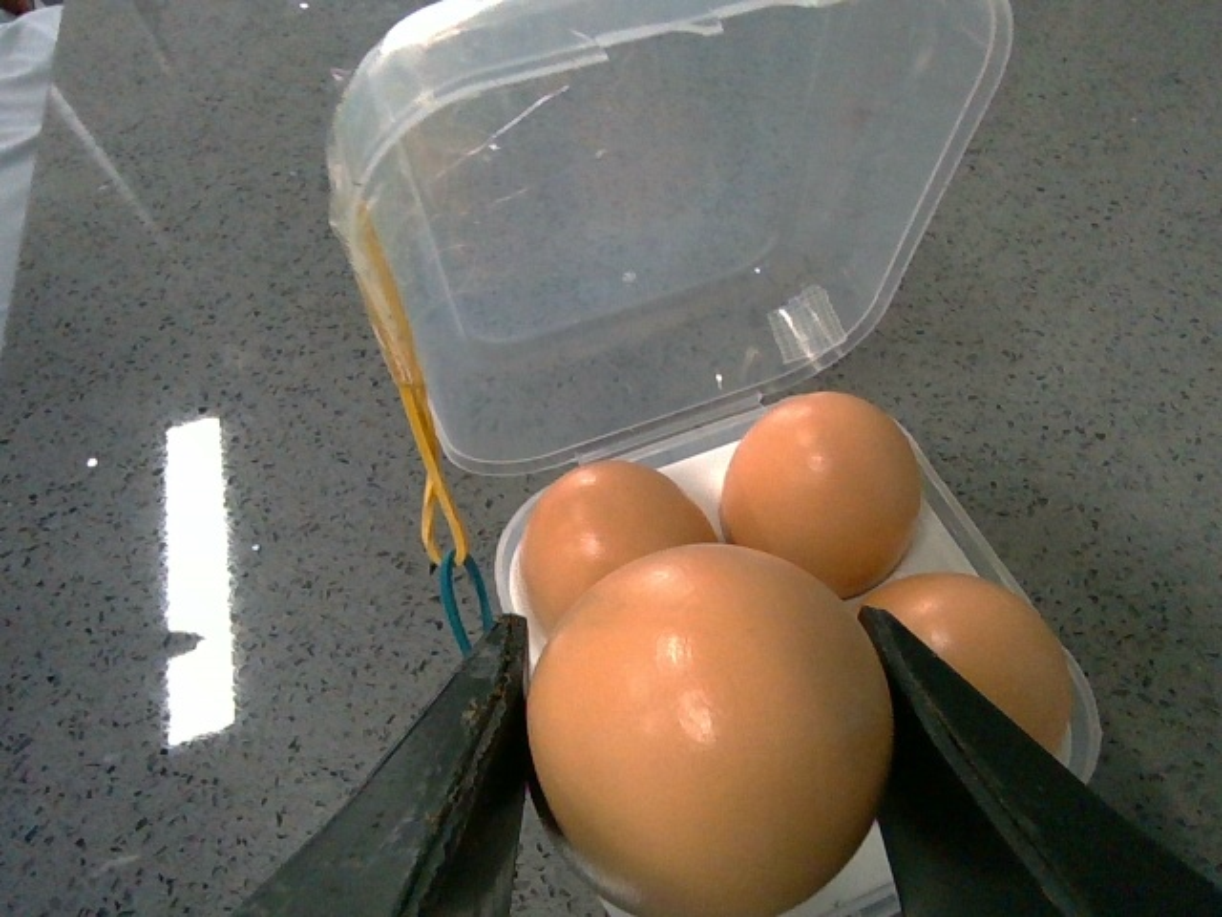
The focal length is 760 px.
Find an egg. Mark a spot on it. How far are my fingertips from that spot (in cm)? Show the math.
Where the fingertips would meet: at (672, 639), depth: about 10.0 cm
Egg: at (707, 726), depth: about 7.4 cm
Forward = object depth - fingertip depth = 7.4 - 10.0 = -2.6 cm
Right of the fingertips: about 0.1 cm
Down from the fingertips: about 0.3 cm
Distance = sqrt(forward^2 + right^2 + down^2) = sqrt((-2.6)^2 + 0.1^2 + 0.3^2) = 2.6 cm
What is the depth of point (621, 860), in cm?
7.6
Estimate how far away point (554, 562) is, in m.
0.143
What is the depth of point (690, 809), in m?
0.073
